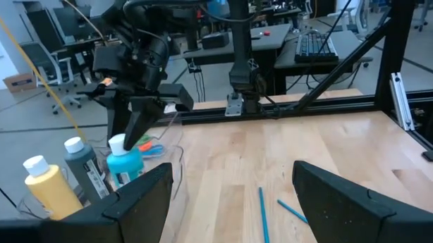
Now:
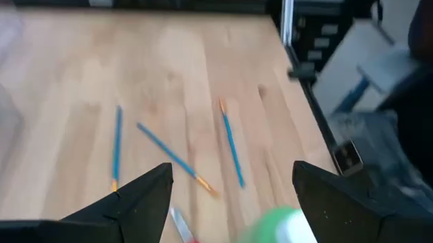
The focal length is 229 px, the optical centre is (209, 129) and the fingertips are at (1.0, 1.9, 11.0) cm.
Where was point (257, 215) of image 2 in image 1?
out of view
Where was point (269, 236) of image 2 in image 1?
out of view
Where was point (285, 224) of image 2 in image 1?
out of view
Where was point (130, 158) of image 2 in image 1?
[277, 229]
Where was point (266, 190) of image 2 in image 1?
out of view
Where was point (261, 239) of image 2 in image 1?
out of view
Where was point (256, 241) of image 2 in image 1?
out of view
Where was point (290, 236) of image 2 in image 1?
out of view
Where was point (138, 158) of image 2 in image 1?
[284, 228]
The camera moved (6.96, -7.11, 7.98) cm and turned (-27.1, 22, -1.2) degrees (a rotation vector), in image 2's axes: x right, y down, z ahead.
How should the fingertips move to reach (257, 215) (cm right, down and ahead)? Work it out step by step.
In image 1: out of view, so can't triangulate
Estimated depth ≈ 31.0 cm
Right of the camera ≈ 6.4 cm
Down from the camera ≈ 11.8 cm
Offset = (right, down, depth) - fingertips = (6.4, 11.8, 31.0) - (1.0, 1.9, 11.0) = (5.4, 9.9, 20.0) cm
Would closing now pinch that exact spot? no
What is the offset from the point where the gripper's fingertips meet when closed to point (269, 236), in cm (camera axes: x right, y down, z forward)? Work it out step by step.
In image 1: out of view, so can't triangulate
Estimated depth ≈ 16.7 cm
Right of the camera = (x - centre x) * depth / focal length = (269 - 209) * 16.7 / 229 = 4.4 cm
Down from the camera = (y - centre y) * depth / focal length = (236 - 129) * 16.7 / 229 = 7.8 cm
Offset = (right, down, depth) - fingertips = (4.4, 7.8, 16.7) - (1.0, 1.9, 11.0) = (3.4, 5.9, 5.7) cm
Would closing now pinch that exact spot? no
